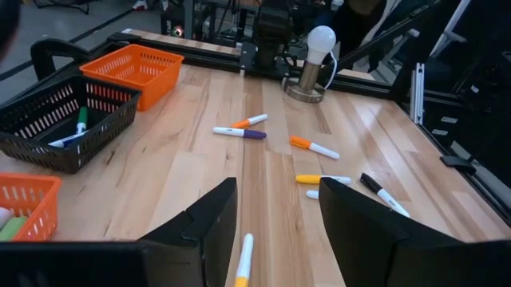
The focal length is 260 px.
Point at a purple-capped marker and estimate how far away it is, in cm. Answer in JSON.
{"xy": [240, 132], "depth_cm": 42.6}
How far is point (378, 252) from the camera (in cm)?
6.5
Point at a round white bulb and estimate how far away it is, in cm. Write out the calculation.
Pixel: (322, 35)
Edge pixels: (320, 64), (322, 26)
Apparent span = √((322 − 320)² + (64 − 26)²) = 38 px
Real span ≈ 7.6 cm
Distance = focal length × real span ÷ apparent span = 260 × 7.6 ÷ 38 = 52.0 cm
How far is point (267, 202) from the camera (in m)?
0.329
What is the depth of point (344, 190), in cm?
9.1
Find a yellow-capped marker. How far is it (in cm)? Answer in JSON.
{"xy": [304, 178], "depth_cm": 36.8}
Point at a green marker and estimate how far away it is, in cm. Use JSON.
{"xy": [82, 116], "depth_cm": 37.7}
